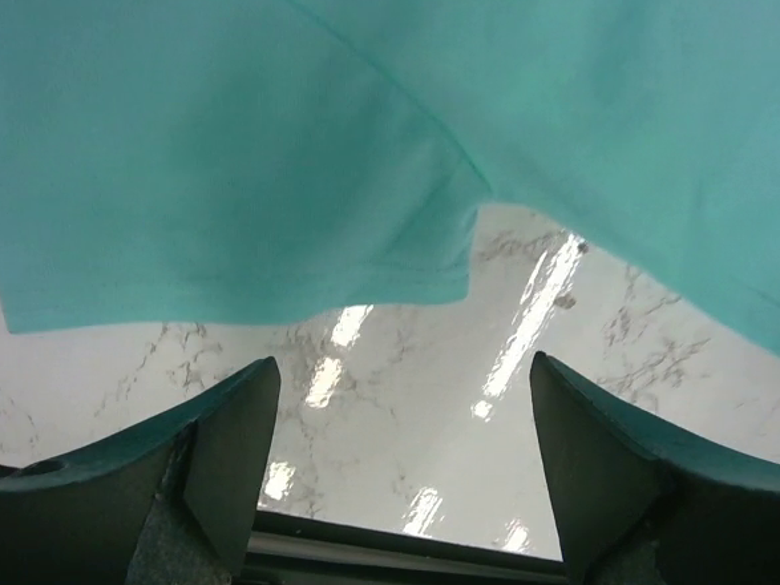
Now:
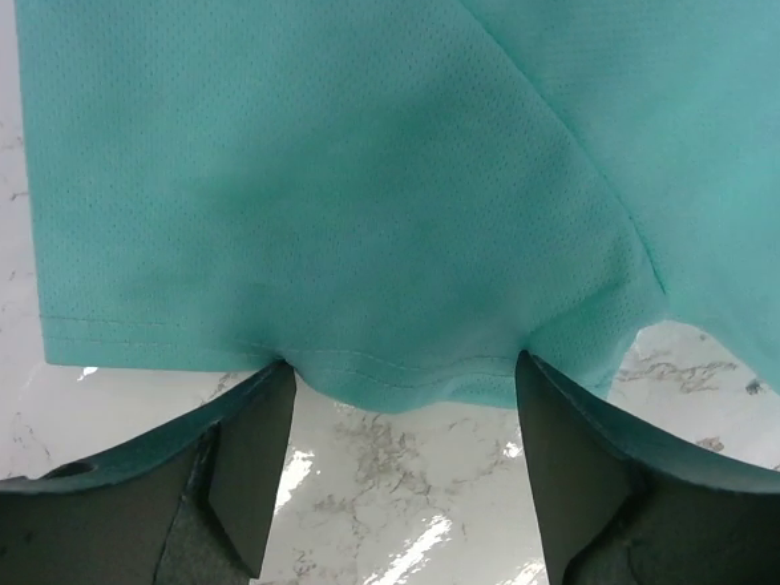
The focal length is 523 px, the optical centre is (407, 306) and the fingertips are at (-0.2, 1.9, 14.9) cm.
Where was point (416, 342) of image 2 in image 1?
[312, 259]
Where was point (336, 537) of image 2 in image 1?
[291, 442]
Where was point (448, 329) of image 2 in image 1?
[334, 243]
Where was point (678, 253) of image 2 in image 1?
[491, 150]
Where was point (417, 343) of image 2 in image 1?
[313, 260]
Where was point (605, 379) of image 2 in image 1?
[461, 258]
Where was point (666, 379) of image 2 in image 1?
[515, 254]
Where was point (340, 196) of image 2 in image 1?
[226, 147]
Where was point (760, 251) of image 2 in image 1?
[553, 138]
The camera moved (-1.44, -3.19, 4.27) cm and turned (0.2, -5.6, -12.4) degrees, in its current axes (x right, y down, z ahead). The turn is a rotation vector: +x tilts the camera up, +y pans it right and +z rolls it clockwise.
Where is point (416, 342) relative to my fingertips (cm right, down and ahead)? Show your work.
Same point in image 1: (312, 259)
Lens distortion: small
Without the rotation = (312, 259) rotated by (-0.2, 5.6, 12.4) degrees = (376, 248)
Disparity in y = 248 - 342 = -94 px
Pixels from centre = 248 - 306 = -58 px
Depth = (focal length * move down - pixels from centre * move ahead) / disparity = (523 * (-3.19) - (-58) * 4.27) / (-94) = (-1668.37 - (-247.66)) / (-94) = -1420.71 / (-94) = 15.1 cm
Right of the camera = (x - centre x) * depth / focal length = (416 - 407) * 15.1 / 523 = 0.3 cm
Down from the camera = (y - centre y) * depth / focal length = (342 - 306) * 15.1 / 523 = 1.0 cm
Offset = (right, down, depth) - fingertips = (0.3, 1.0, 15.1) - (-0.2, 1.9, 14.9) = (0.5, -0.9, 0.2) cm
Between the fingers? maybe
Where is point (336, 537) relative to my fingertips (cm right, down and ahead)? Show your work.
Same point in image 1: (291, 442)
Lens distortion: small
Without the rotation = (291, 442) rotated by (-0.2, 5.6, 12.4) degrees = (317, 419)
Disparity in y = 419 - 537 = -118 px
Pixels from centre = 419 - 306 = 113 px
Depth = (focal length * move down - pixels from centre * move ahead) / disparity = (523 * (-3.19) - 113 * 4.27) / (-118) = (-1668.37 - 482.51) / (-118) = -2150.88 / (-118) = 18.2 cm
Right of the camera = (x - centre x) * depth / focal length = (336 - 407) * 18.2 / 523 = -2.5 cm
Down from the camera = (y - centre y) * depth / focal length = (537 - 306) * 18.2 / 523 = 8.0 cm
Offset = (right, down, depth) - fingertips = (-2.5, 8.0, 18.2) - (-0.2, 1.9, 14.9) = (-2.3, 6.1, 3.3) cm
Between the fingers? no
